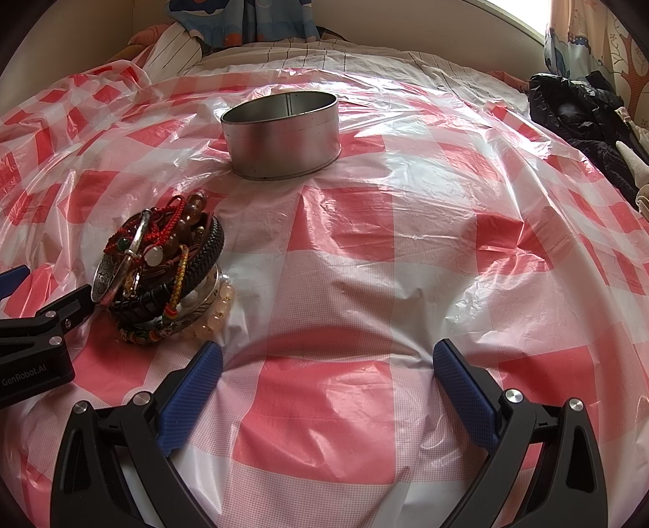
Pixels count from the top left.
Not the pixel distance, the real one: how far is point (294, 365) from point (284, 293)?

Around 3.5 centimeters

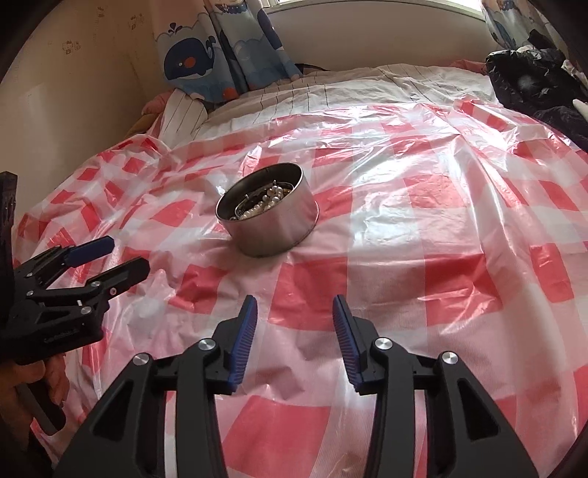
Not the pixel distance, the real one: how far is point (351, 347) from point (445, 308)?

Around 9.0 centimeters

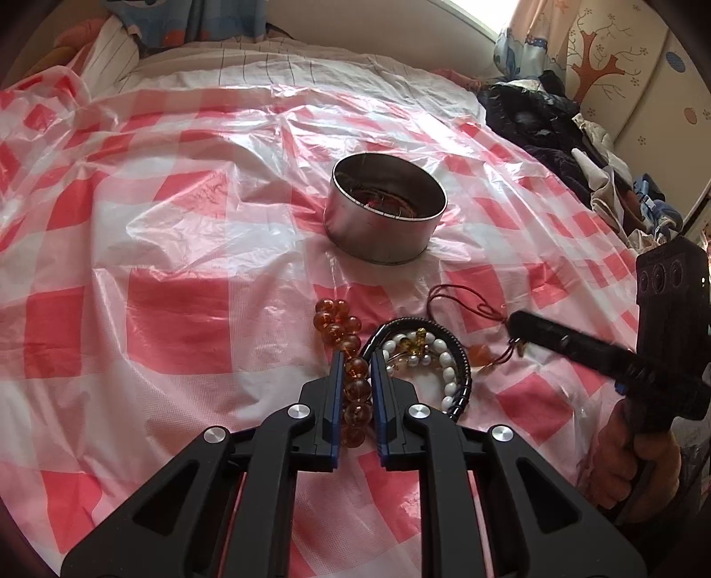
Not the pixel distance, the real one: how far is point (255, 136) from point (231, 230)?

Around 13.7 centimeters

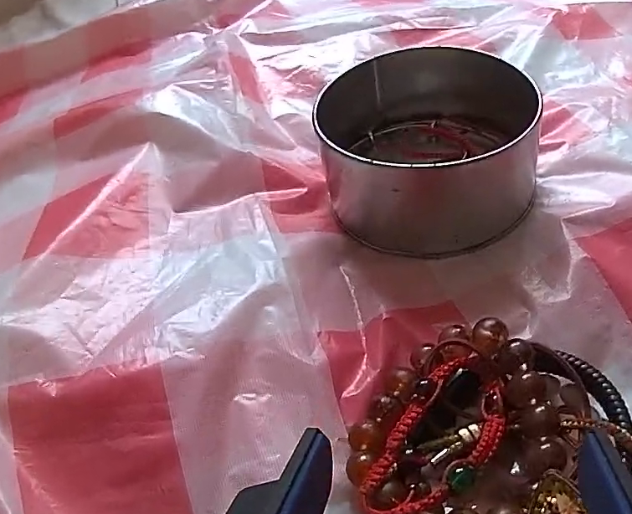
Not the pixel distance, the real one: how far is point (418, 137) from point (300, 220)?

Around 7.6 centimeters

